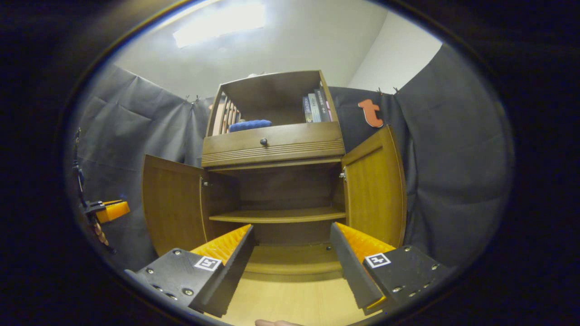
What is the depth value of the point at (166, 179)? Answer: about 331 millimeters
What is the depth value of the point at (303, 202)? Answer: about 849 millimeters
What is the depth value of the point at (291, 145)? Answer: about 511 millimeters
